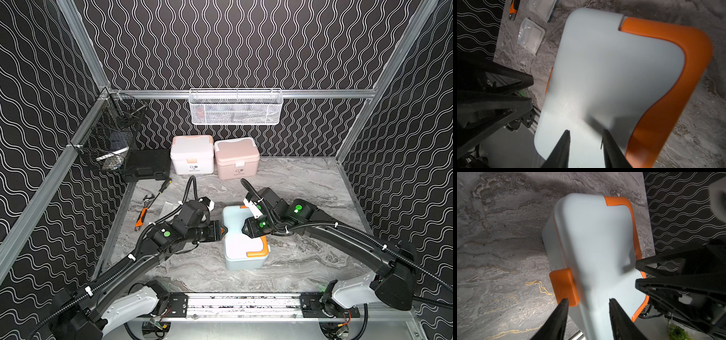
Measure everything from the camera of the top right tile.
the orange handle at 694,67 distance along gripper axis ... 0.5 inches
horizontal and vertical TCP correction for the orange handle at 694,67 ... 3.5 inches to the right; 2.5 inches up
